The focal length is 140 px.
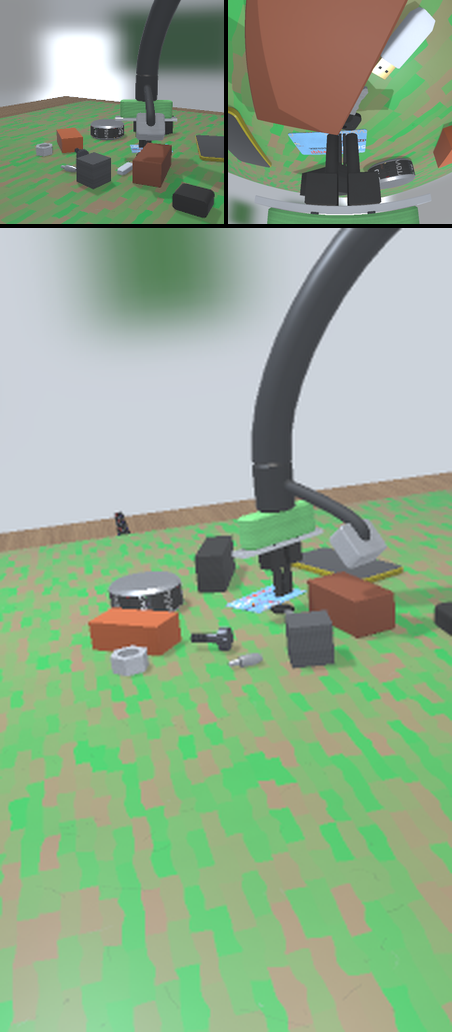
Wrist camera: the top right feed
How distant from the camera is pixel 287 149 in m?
0.173

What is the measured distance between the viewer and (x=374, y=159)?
0.199 metres

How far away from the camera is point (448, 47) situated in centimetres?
6.8

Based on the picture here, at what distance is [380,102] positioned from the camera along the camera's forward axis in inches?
4.34

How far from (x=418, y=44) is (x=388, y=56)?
2.0 centimetres

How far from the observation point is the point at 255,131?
0.473 ft

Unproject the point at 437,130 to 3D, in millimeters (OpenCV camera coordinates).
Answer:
(126, 24, 146)

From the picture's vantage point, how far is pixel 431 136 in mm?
156

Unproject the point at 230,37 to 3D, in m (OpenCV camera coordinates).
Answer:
(-0.075, -0.050, 0.063)

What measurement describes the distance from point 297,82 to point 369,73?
26mm

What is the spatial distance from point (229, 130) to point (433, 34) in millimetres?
218

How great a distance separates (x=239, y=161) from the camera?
0.787ft

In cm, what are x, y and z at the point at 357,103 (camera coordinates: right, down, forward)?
(1.4, -0.6, 10.7)

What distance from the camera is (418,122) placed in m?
0.132

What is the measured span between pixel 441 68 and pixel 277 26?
109 mm

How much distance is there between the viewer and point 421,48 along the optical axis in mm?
73

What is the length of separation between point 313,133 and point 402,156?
147 mm

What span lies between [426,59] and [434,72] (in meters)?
0.016
